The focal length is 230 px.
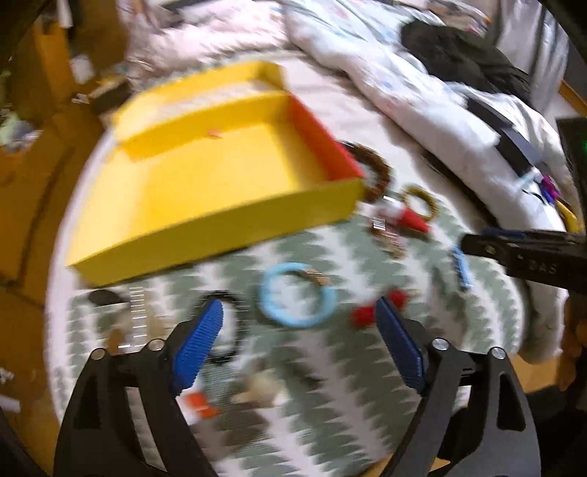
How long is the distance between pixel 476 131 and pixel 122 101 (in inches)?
65.27

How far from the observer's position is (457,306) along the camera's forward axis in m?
0.187

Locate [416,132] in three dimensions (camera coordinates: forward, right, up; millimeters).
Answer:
(316, 208, 183)

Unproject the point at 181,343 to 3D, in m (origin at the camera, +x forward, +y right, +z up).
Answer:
(0.075, -0.045, -0.041)

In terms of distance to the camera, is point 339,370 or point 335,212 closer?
point 339,370

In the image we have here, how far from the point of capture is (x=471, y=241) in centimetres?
14.1

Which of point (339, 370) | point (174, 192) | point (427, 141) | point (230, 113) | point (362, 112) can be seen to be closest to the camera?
point (339, 370)

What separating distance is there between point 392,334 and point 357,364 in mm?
106

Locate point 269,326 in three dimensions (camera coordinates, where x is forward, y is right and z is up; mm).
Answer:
(192, -23, -78)

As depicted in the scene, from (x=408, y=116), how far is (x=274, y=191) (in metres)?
0.279

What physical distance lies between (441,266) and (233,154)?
310mm

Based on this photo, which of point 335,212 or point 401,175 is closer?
point 335,212

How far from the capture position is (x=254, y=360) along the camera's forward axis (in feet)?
0.584

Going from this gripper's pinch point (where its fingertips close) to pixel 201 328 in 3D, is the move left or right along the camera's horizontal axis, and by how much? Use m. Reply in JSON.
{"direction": "left", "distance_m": 0.042}

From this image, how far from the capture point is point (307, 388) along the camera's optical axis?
0.163 m

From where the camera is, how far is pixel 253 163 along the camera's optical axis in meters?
0.291

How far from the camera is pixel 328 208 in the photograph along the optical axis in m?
0.207

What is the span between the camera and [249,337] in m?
0.188

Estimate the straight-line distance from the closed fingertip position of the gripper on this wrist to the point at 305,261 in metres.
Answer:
0.087

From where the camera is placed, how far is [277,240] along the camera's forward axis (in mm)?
225

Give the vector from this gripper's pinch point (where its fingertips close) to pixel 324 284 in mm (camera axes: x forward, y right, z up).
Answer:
(75, 28, -6)

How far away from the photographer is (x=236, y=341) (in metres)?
0.186

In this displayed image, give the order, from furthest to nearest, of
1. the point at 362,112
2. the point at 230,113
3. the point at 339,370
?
the point at 362,112, the point at 230,113, the point at 339,370

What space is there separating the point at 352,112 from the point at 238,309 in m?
0.397

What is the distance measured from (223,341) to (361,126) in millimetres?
384

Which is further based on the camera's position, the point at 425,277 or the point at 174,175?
the point at 174,175

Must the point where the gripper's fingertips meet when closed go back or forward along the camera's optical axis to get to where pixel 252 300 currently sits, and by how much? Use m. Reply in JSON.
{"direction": "forward", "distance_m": 0.073}
